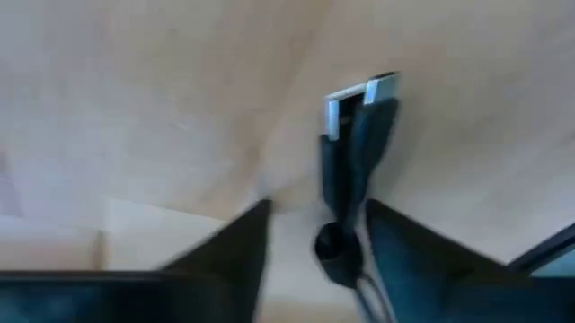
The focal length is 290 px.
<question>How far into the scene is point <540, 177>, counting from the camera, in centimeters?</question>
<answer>about 8.6 cm</answer>
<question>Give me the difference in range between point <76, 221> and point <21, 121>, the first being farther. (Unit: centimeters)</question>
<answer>about 2.2 cm</answer>
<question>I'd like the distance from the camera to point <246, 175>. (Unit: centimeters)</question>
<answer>about 8.2 cm</answer>
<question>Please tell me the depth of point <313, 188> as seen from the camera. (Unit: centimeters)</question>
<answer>about 8.8 cm</answer>
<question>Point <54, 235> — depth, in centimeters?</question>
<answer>about 9.2 cm</answer>
